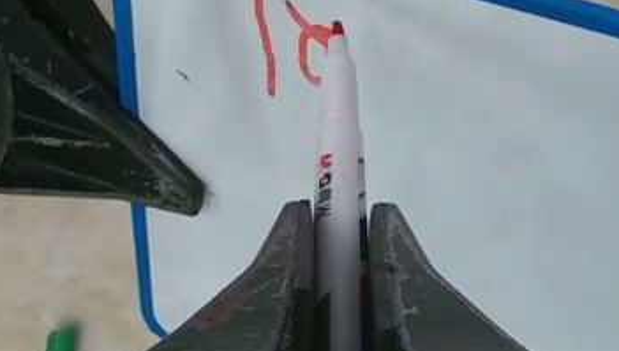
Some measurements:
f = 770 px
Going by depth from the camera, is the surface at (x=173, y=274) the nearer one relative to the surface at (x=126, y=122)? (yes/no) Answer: No.
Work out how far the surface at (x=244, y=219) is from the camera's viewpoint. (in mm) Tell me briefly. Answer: The distance from the camera to the surface at (x=244, y=219) is 270 mm.
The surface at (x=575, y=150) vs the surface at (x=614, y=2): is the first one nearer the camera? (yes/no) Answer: Yes.
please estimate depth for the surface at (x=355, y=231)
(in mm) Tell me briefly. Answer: The distance between the lens and the surface at (x=355, y=231) is 122 mm.
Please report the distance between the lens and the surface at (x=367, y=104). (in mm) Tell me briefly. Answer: The depth of the surface at (x=367, y=104) is 219 mm.
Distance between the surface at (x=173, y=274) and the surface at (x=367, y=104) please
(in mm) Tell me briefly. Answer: The surface at (x=173, y=274) and the surface at (x=367, y=104) are 127 mm apart.
